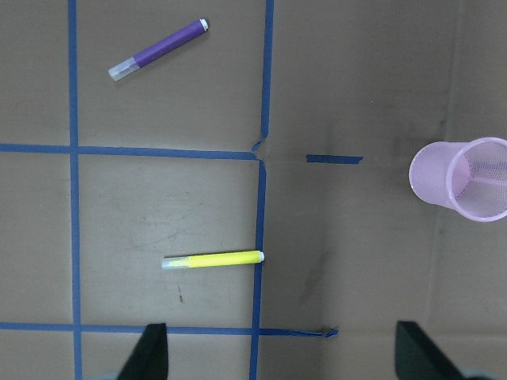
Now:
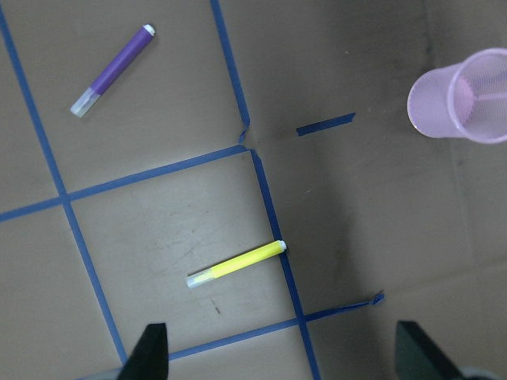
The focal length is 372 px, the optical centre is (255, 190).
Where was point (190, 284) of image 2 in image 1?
[163, 266]
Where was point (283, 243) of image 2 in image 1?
[262, 254]
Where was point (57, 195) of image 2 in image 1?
[68, 144]
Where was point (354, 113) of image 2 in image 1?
[362, 158]
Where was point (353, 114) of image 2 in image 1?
[361, 158]
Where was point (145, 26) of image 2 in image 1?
[200, 20]
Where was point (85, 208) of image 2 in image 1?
[90, 164]
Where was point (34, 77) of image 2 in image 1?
[85, 31]
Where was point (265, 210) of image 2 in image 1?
[255, 219]
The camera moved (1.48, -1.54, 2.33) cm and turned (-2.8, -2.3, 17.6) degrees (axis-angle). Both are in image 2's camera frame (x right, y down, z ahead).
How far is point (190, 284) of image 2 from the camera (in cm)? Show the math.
In image 1: (163, 266)
Lens distortion: small
Without the rotation = (163, 266) rotated by (2.8, 2.3, -17.6) degrees = (203, 268)
Disparity in y = 268 - 284 = -16 px
Pixels from centre = 268 - 190 = 78 px
Depth = (focal length * move down - pixels from centre * move ahead) / disparity = (372 * (-1.54) - 78 * 2.33) / (-16) = (-572.88 - 181.74) / (-16) = -754.62 / (-16) = 47.2 cm
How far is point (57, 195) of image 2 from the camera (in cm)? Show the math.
In image 1: (68, 144)
Lens distortion: small
Without the rotation = (68, 144) rotated by (2.8, 2.3, -17.6) degrees = (78, 182)
Disparity in x = 78 - 57 = 21 px
Pixels from centre = 78 - 255 = -177 px
Depth = (focal length * move right - pixels from centre * move ahead) / disparity = (372 * 1.48 - (-177) * 2.33) / 21 = (550.56 - (-412.41)) / 21 = 962.97 / 21 = 45.9 cm
